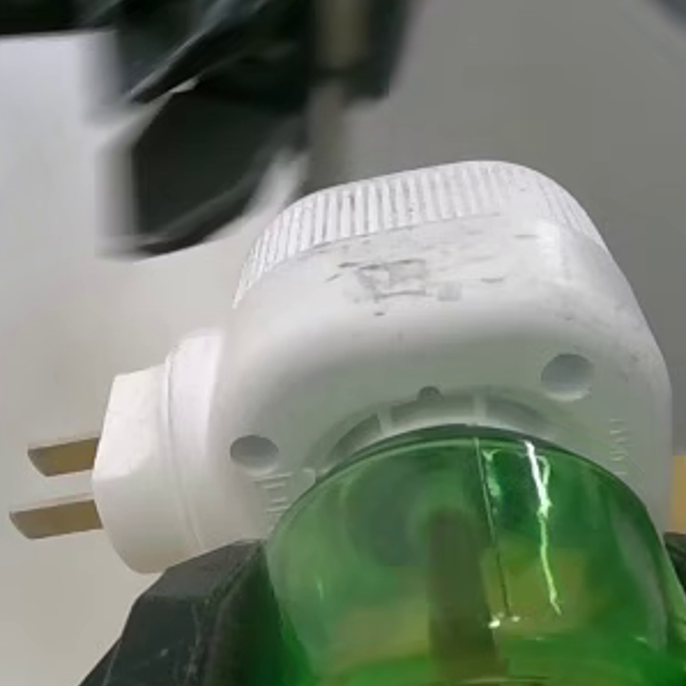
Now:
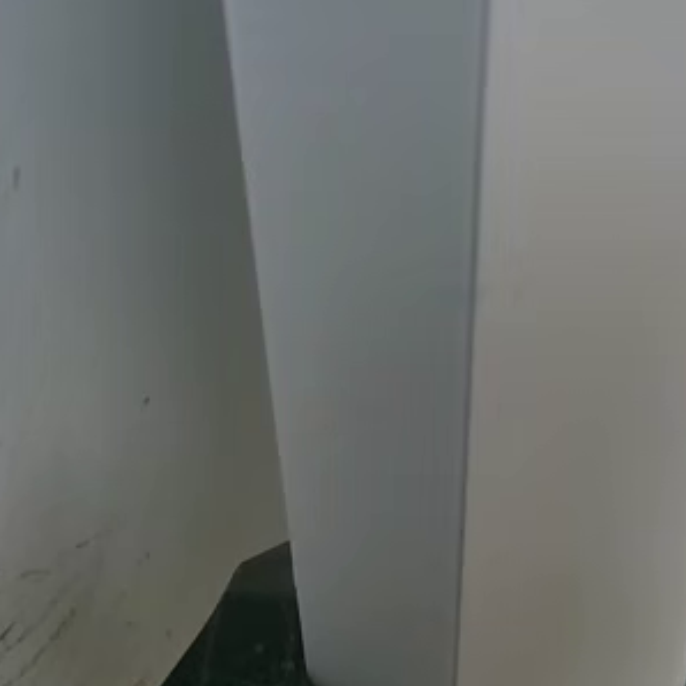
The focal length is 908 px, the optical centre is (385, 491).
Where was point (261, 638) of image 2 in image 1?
on the gripper
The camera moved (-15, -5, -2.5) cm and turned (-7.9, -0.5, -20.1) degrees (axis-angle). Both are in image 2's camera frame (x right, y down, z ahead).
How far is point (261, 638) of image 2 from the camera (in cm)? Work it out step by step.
Same point in image 1: it moves with the camera, so can't triangulate
Depth by eye ~ 7.1 cm
